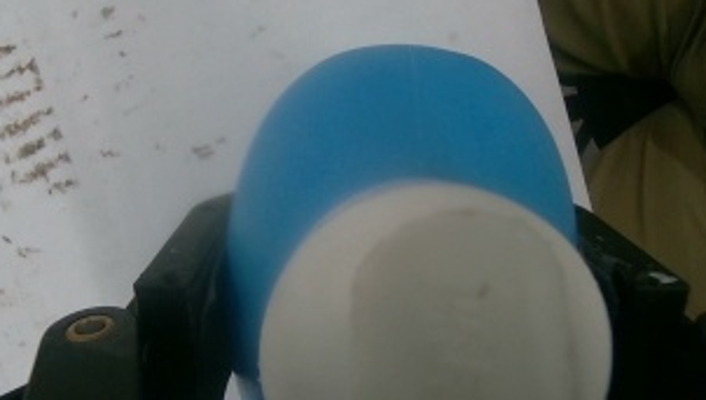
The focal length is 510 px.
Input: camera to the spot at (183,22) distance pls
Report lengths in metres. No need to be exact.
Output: ~0.22 metres
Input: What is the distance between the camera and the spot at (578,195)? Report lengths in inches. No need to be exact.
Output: ~9 inches
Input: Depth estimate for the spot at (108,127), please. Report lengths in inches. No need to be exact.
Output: ~9 inches
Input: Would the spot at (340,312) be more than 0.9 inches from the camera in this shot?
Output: yes
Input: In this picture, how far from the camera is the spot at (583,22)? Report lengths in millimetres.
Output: ~370 millimetres
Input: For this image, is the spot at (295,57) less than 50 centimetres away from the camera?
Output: yes
